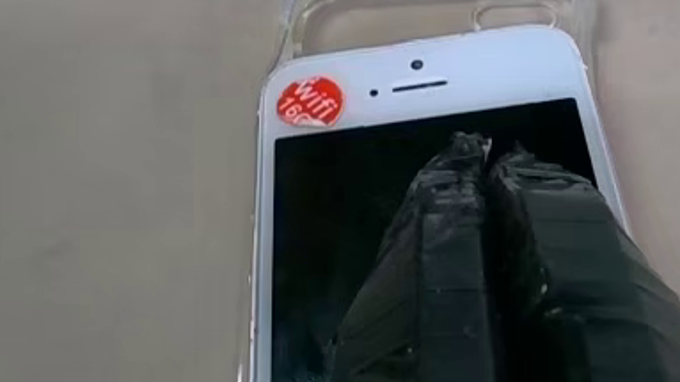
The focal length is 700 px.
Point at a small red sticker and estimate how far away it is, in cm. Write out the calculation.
Location: (311, 100)
Opposite edges: (277, 102), (343, 102)
Apparent size = 343 - 277 = 66 px
Actual size ≈ 1.2 cm
Distance = focal length × actual size / apparent size = 700 × 1.2 / 66 = 12.7 cm
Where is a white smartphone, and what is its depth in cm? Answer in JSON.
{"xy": [352, 121], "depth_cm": 12.2}
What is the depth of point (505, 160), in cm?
9.6
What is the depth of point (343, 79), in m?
0.12
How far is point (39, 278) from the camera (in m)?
0.12
